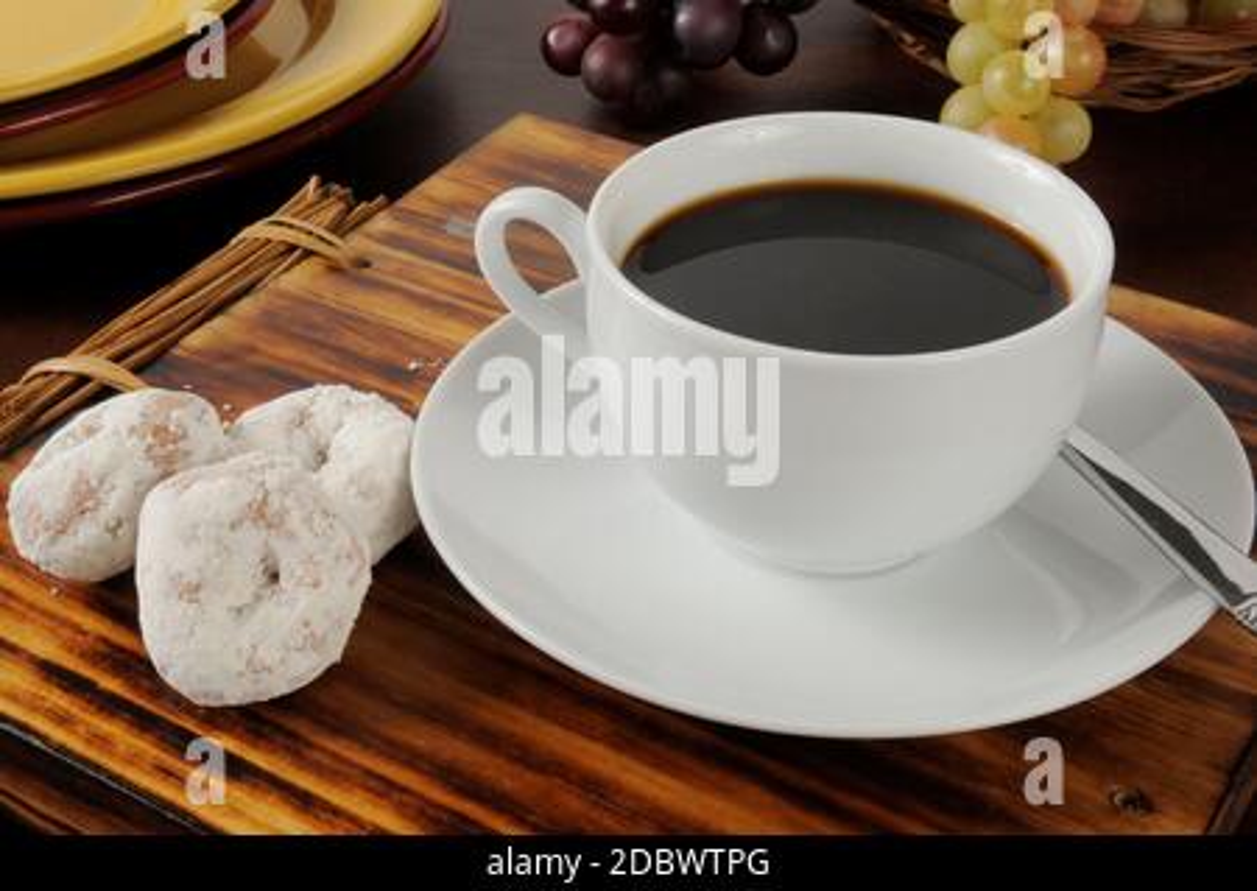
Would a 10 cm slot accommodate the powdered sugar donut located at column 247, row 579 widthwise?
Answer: yes
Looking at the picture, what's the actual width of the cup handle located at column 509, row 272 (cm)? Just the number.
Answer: 2.1
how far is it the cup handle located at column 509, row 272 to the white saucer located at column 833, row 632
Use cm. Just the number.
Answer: 10.1
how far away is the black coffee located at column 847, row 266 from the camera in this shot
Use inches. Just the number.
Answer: 20.0
